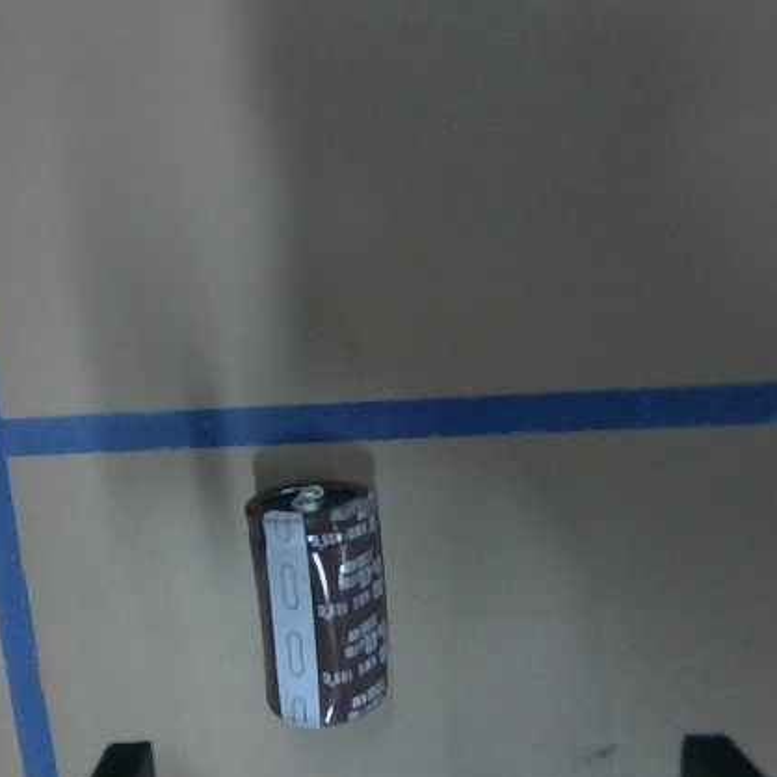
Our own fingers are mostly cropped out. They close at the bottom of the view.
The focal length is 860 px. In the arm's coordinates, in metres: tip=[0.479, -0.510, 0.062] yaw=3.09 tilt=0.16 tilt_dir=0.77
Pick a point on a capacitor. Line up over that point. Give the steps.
Capacitor: pixel (318, 605)
Spot straight below the gripper: (417, 624)
Gap right in the image ≈ -0.021 m
Gap up in the image ≈ 0.018 m
Image right, in the arm's axes = (cos(yaw), sin(yaw)) = (cos(3.09), sin(3.09)) = (-0.999, 0.052)
Image up, in the arm's axes = (-sin(yaw), cos(yaw)) = (-0.052, -0.999)
Move = gap right × image right + gap up × image up = -0.021 × (-0.999, 0.052) + 0.018 × (-0.052, -0.999) = (0.020, -0.019) m
Target = tip + move = (0.479, -0.510) + (0.020, -0.019) = (0.499, -0.529) m
Distance to move = √(0.020² + (-0.019)²) = 0.028 m
Lined up before the move (within 0.02 m)? 0.028 ≥ 0.02, so no
